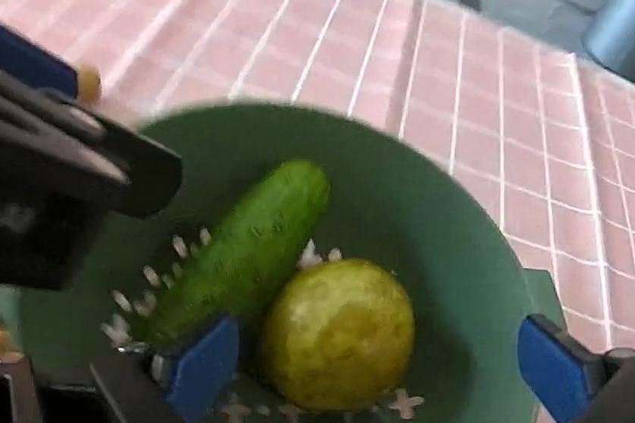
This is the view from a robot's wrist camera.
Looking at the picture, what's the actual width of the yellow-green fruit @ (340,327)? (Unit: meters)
0.060 meters.
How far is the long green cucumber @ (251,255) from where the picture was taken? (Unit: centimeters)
22.0 centimeters.
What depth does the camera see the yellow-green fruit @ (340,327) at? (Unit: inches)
8.4 inches.
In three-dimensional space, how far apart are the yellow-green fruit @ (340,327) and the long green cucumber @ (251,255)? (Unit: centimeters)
4.5 centimeters.
